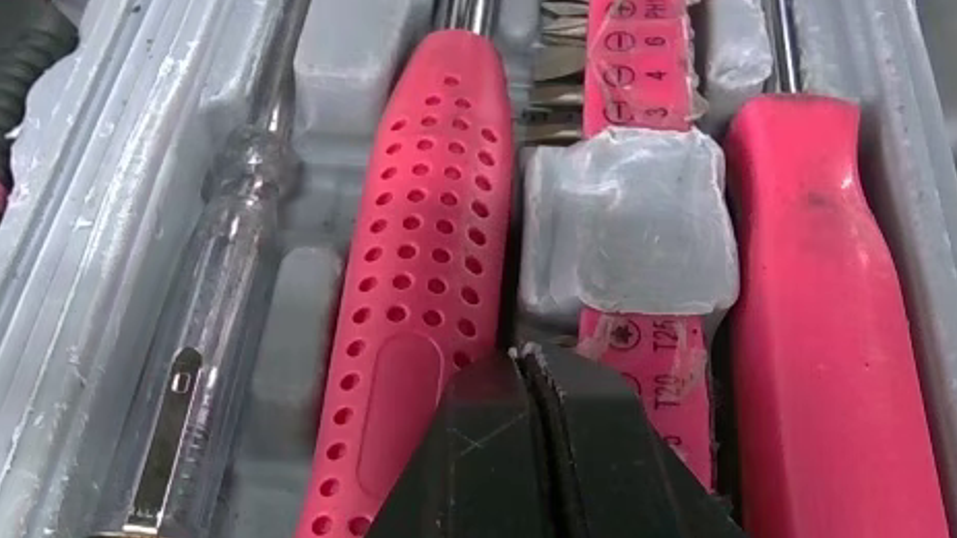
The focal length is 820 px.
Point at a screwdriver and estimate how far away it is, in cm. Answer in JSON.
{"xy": [842, 487], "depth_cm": 9.1}
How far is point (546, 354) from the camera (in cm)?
9.4
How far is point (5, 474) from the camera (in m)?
0.093
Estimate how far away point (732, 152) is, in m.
0.122
